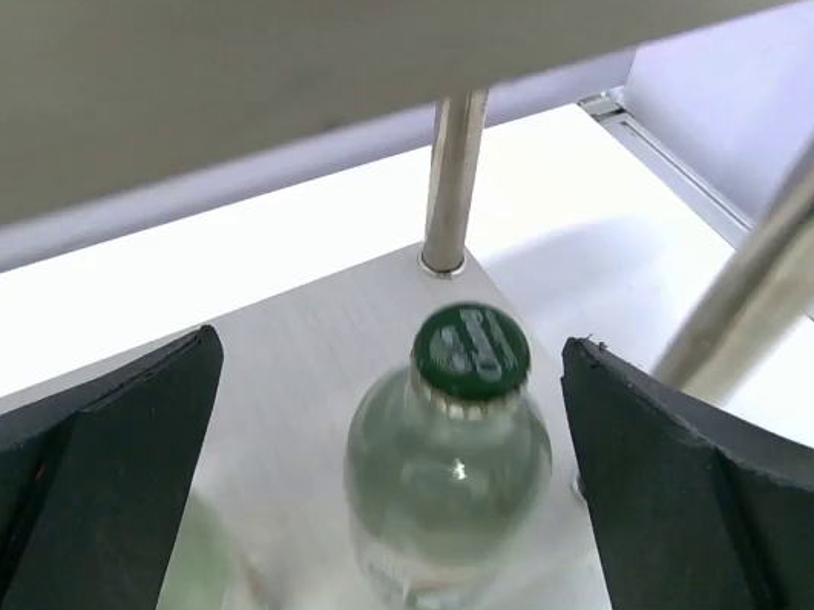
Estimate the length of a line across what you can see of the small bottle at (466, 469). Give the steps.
Actual size ≈ 5.6 cm
Edge pixels: (359, 408), (532, 507)
Size in pixels = √((532 - 359)² + (507 - 408)²) = 199 px
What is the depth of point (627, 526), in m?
0.104
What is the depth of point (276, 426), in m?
0.297
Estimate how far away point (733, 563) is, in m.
0.069
